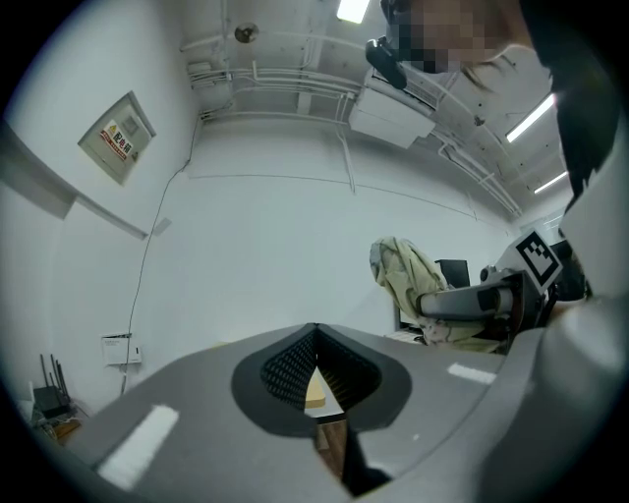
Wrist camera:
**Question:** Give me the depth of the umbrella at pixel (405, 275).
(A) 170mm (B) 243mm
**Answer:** A

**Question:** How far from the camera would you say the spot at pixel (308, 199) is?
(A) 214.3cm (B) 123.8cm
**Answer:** B

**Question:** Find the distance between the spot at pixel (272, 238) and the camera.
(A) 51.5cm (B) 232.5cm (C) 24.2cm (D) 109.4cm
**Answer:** D

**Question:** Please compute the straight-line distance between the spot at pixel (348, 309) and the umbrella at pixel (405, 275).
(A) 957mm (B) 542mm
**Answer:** A

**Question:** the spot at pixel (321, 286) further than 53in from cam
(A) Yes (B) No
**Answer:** B

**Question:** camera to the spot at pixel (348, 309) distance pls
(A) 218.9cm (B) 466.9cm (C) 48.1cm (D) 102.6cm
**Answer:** D

